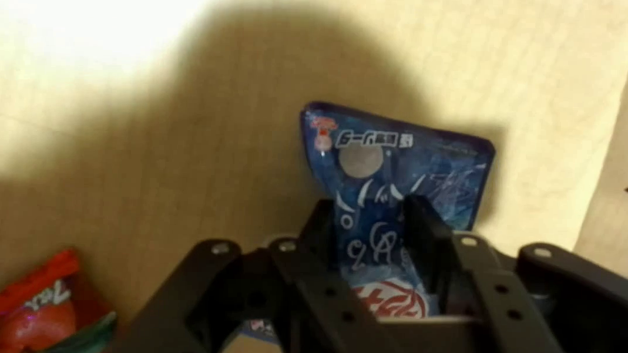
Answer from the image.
Question: Find the distance between the blue pack at (396,159) and the red packet at (21,336). Report lengths in meters. Reply in plain English.
Answer: approx 0.142 m

Question: 0.08 m — is the blue pack at (396,159) closer than that to the camera?
Answer: No

Question: For the red packet at (21,336) and point (510,274), which is farther from the camera? Reply in plain English.
Answer: The farther one is the red packet at (21,336).

Question: What's the depth of point (443,37) in this frame? Report lengths in meters. Reply in plain English.
Answer: The depth is 0.171 m.

Question: Determine whether point (170,19) is positioned farther from the camera than point (229,351).
Answer: Yes

